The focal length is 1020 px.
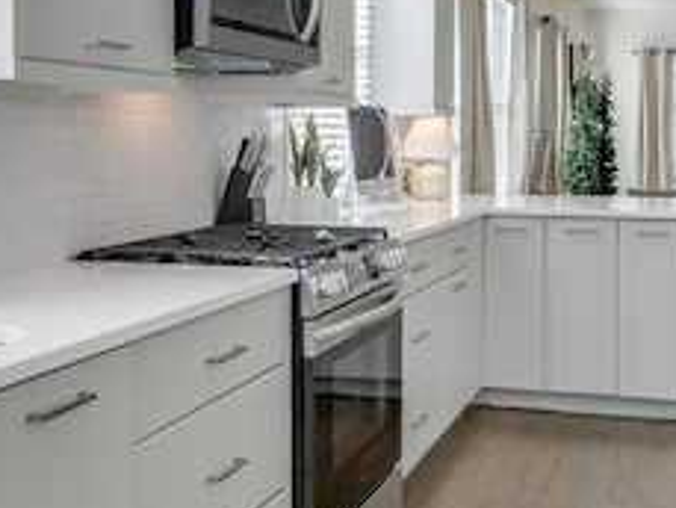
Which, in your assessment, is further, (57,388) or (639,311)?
(639,311)

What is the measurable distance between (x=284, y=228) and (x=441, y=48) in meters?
2.00

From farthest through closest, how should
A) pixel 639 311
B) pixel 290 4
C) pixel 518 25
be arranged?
pixel 518 25 > pixel 639 311 > pixel 290 4

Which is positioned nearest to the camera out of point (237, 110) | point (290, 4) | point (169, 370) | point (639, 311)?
point (169, 370)

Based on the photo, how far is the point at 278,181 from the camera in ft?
12.6

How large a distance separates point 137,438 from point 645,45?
1132cm

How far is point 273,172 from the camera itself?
3.67 meters

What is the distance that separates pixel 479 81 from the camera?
6.29 m

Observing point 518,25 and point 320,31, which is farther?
point 518,25

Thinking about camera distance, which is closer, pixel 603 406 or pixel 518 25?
pixel 603 406

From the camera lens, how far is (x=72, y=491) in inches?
63.7

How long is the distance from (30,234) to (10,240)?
0.08 m

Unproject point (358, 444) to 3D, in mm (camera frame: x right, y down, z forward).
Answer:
(60, 492, 2713)

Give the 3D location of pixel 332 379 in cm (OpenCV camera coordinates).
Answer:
(-1, 30, 251)

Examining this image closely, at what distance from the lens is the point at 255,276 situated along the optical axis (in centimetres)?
226

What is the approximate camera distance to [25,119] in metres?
2.41

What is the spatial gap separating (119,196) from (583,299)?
7.26 ft

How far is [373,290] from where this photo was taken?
2.75 meters

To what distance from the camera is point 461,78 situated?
6.05 meters

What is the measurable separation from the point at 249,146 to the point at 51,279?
1.26 metres

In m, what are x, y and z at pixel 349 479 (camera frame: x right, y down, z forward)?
(0.04, 0.57, 2.66)

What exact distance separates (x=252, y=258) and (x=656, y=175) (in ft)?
34.1

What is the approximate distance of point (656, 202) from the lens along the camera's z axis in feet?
15.8
